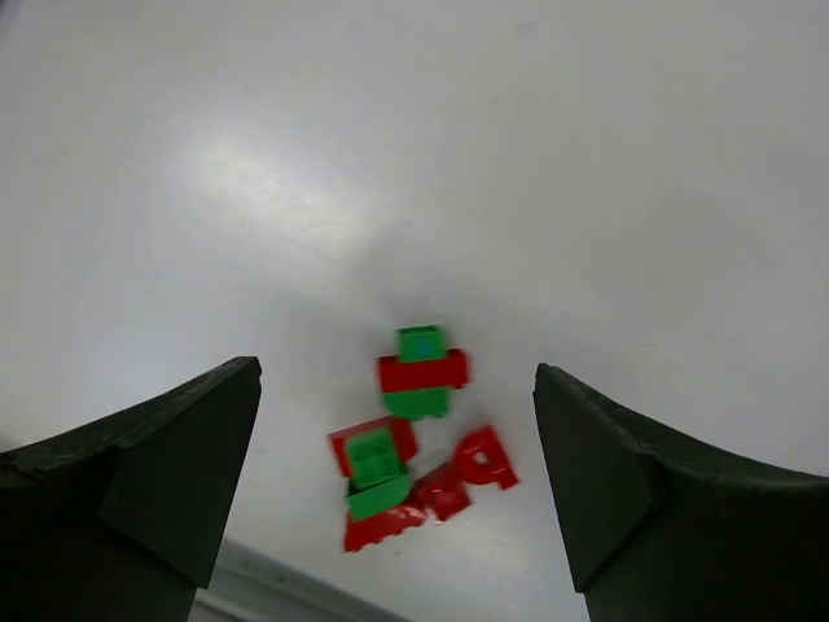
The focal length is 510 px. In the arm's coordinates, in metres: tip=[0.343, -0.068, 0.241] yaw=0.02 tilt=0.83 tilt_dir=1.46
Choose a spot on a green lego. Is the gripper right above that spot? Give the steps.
Green lego: pixel (424, 402)
Spot straight below the gripper: (365, 319)
Gap right in the image ~ 0.039 m
Gap up in the image ~ -0.054 m
Image right, in the arm's axes = (cos(yaw), sin(yaw)) = (cos(0.02), sin(0.02)) = (1.000, 0.020)
Image up, in the arm's axes = (-sin(yaw), cos(yaw)) = (-0.020, 1.000)
Move = gap right * image right + gap up * image up = 0.039 * (1.000, 0.020) + (-0.054) * (-0.020, 1.000) = (0.040, -0.053) m
Target = tip + move = (0.343, -0.068) + (0.040, -0.053) = (0.383, -0.121) m
Length of the move = sqrt(0.040**2 + (-0.053)**2) = 0.066 m
Lined up (within 0.02 m)? 0.066 >= 0.02, so no
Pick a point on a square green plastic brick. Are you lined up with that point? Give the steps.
Square green plastic brick: pixel (421, 342)
Spot straight below the gripper: (365, 319)
Gap right in the image ~ 0.037 m
Gap up in the image ~ -0.013 m
Image right, in the arm's axes = (cos(yaw), sin(yaw)) = (cos(0.02), sin(0.02)) = (1.000, 0.020)
Image up, in the arm's axes = (-sin(yaw), cos(yaw)) = (-0.020, 1.000)
Move = gap right * image right + gap up * image up = 0.037 * (1.000, 0.020) + (-0.013) * (-0.020, 1.000) = (0.037, -0.012) m
Target = tip + move = (0.343, -0.068) + (0.037, -0.012) = (0.380, -0.080) m
Length of the move = sqrt(0.037**2 + (-0.012)**2) = 0.039 m
Lined up (within 0.02 m)? 0.039 >= 0.02, so no
